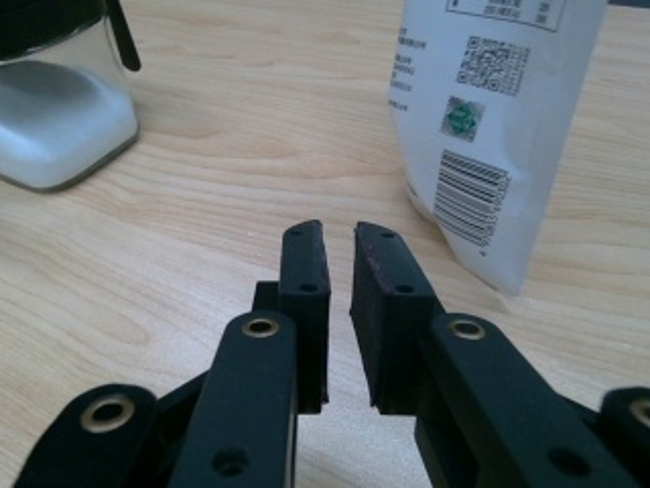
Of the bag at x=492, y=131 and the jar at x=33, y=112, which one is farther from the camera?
the jar

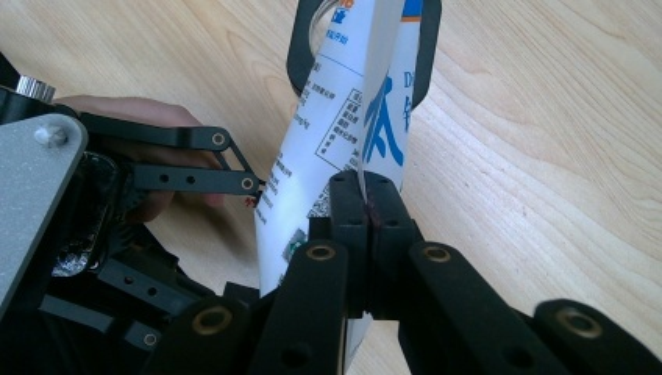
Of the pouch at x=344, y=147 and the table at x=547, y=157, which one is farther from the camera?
the table

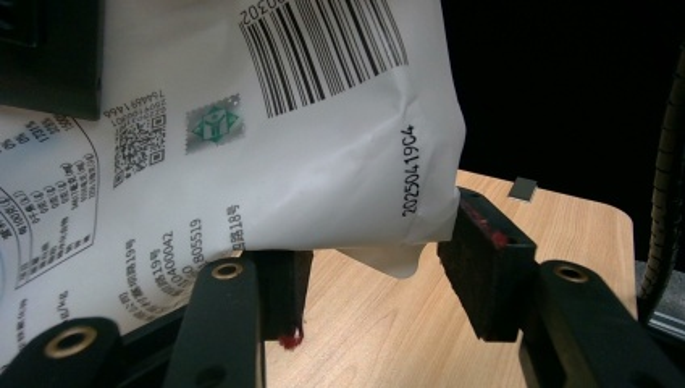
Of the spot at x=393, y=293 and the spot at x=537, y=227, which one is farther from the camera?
the spot at x=537, y=227

